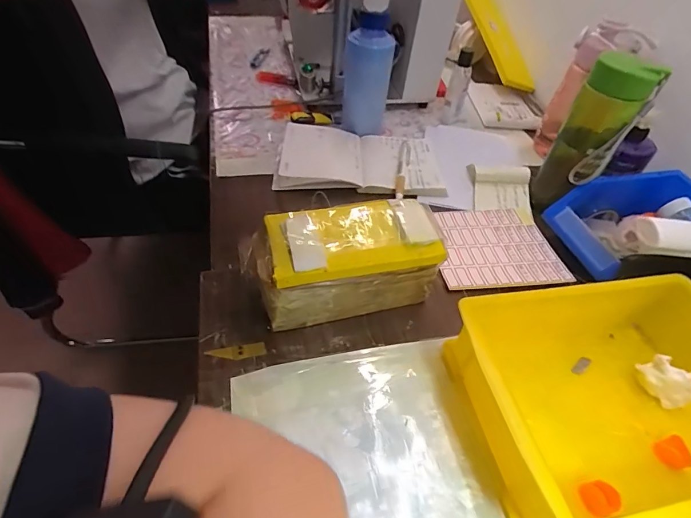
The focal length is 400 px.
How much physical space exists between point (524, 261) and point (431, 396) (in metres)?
0.220

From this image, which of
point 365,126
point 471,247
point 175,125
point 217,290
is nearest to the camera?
point 217,290

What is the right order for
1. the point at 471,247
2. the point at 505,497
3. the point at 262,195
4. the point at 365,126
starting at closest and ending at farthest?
the point at 505,497
the point at 471,247
the point at 262,195
the point at 365,126

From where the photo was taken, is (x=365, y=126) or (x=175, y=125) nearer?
(x=365, y=126)

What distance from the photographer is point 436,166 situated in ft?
1.982

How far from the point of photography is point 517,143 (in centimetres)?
65.6

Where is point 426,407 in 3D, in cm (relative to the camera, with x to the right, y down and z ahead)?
(7.1, 13.0, 35.1)

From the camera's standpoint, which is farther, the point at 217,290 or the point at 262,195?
the point at 262,195

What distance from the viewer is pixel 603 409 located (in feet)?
1.201

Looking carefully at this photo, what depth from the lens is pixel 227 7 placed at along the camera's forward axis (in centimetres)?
110.2

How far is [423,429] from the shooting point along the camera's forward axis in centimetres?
33.9

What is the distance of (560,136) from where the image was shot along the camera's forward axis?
524mm

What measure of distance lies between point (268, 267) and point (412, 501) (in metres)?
0.211

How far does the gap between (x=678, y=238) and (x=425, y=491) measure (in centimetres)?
34.5

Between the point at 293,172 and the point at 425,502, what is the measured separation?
0.422 meters

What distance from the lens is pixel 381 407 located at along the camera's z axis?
348 millimetres

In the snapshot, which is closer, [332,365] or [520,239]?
[332,365]

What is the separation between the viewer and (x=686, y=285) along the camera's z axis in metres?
0.379

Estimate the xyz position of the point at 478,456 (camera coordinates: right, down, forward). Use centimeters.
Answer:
(10.8, 16.1, 32.7)

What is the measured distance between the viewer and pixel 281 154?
1.915 ft

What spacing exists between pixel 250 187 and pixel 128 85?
438 mm

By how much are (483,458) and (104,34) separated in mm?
882

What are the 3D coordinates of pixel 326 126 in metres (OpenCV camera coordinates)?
(-0.031, -0.216, 0.654)
